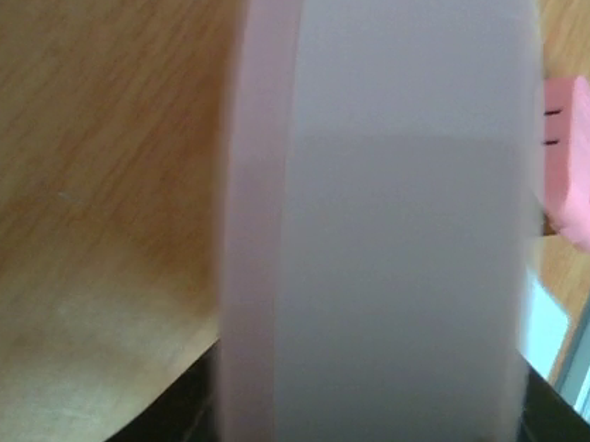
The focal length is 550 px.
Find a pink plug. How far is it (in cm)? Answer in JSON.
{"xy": [580, 139], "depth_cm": 19.7}
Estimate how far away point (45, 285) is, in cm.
10.3
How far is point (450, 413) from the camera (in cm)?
6.1
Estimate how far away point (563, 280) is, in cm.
26.5
